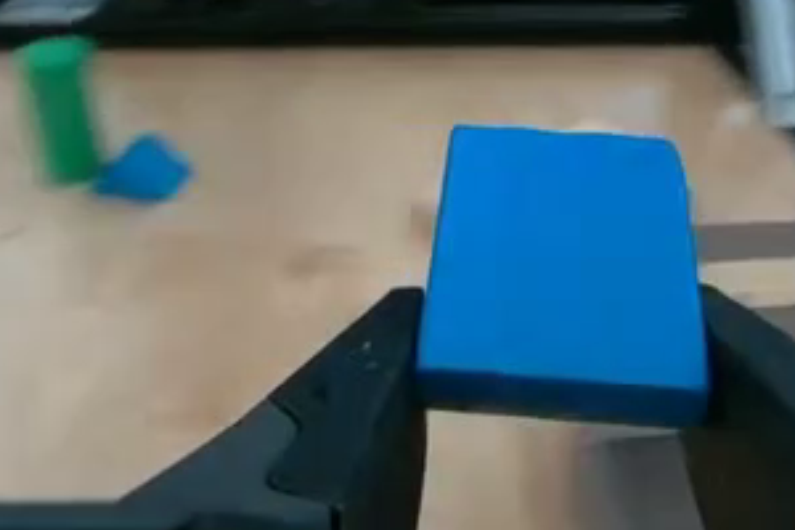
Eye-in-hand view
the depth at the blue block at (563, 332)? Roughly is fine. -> The depth is 9 centimeters.
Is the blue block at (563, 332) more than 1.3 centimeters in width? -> Yes
